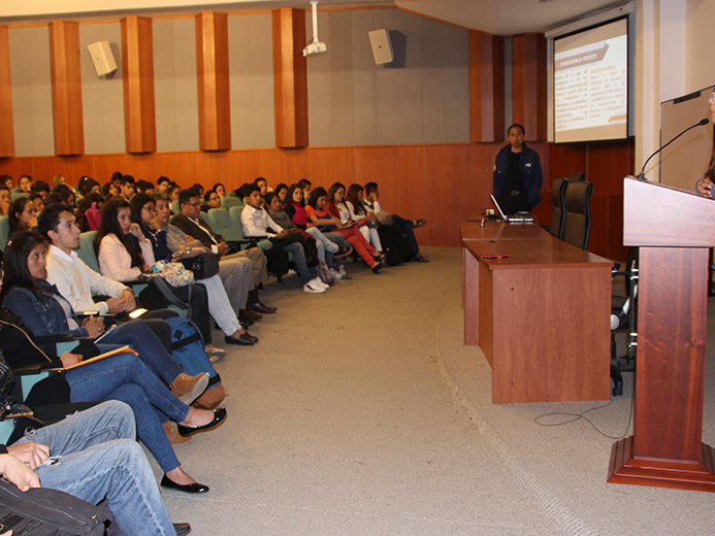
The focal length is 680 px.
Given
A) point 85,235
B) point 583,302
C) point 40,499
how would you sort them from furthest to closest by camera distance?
1. point 85,235
2. point 583,302
3. point 40,499

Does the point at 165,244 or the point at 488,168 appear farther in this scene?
the point at 488,168

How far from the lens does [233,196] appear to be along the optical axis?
9.17 metres

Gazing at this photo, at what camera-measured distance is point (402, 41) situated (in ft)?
35.5

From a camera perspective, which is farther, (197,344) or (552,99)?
(552,99)

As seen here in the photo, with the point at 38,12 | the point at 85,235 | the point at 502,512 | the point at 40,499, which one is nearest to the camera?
the point at 40,499

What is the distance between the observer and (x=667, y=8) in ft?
22.7

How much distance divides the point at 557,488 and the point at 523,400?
92 centimetres

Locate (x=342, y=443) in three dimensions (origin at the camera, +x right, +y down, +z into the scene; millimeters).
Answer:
(-70, 800, 3087)

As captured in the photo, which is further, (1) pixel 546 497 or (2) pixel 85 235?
(2) pixel 85 235

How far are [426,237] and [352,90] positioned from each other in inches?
106

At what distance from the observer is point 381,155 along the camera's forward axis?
36.3 feet

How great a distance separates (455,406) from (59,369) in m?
1.92

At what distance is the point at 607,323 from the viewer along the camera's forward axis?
10.8 feet

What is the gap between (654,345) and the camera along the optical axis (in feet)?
7.92

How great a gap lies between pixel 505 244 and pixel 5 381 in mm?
2819

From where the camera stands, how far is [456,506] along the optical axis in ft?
8.01

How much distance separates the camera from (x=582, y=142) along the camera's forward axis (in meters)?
8.97

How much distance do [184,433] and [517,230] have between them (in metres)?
2.99

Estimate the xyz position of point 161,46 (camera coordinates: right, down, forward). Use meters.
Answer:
(-3.34, -3.77, 11.65)

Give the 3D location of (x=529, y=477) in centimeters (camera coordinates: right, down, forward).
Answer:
(66, 81, 259)

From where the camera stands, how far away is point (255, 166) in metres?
11.4

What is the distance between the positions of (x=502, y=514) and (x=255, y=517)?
0.88 m
